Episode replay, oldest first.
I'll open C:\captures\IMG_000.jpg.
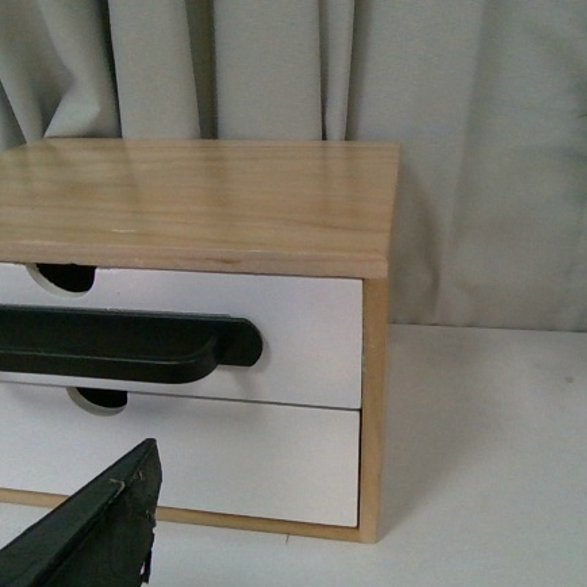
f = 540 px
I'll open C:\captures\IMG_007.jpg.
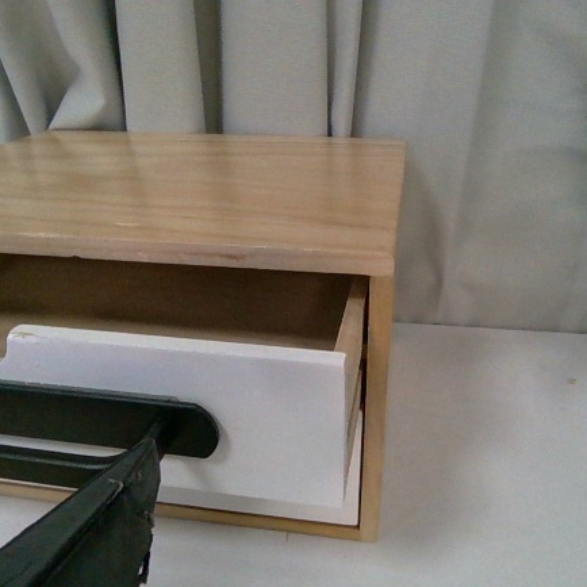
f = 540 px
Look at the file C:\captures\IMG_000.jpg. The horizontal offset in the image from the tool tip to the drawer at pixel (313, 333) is 0.015 m to the left.
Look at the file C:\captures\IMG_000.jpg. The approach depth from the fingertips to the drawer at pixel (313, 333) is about 0.164 m.
